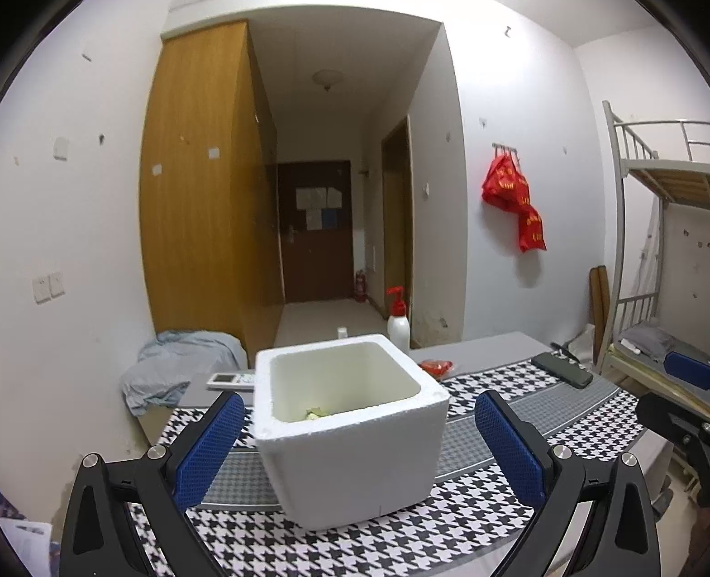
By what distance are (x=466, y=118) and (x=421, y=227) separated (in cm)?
93.7

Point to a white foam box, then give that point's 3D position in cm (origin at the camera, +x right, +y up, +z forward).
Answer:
(352, 431), at (-0.2, -11.3, 20.2)

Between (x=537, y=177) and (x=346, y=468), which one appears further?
(x=537, y=177)

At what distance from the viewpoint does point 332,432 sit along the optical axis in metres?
0.197

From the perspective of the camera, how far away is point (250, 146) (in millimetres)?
1742

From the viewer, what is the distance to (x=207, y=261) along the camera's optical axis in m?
1.341

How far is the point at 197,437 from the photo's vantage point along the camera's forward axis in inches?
2.83

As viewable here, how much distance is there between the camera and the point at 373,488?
223mm

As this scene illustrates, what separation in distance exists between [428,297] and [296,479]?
6.379 feet

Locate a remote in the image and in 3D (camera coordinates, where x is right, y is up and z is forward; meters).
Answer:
(232,379), at (-0.267, -0.194, 0.541)

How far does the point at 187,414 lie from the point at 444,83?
206.3cm

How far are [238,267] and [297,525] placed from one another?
1421mm

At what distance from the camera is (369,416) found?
0.210 meters

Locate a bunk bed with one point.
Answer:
(660, 250)

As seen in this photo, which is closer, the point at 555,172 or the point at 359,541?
the point at 359,541

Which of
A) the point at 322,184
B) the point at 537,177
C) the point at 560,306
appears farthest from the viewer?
the point at 322,184

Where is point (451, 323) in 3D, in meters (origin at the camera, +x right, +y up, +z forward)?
(0.626, -0.223, 1.726)

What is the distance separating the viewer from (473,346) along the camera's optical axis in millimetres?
691

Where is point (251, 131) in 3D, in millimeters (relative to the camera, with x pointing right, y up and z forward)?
(-768, 1194, 1749)

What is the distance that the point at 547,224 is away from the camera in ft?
5.081
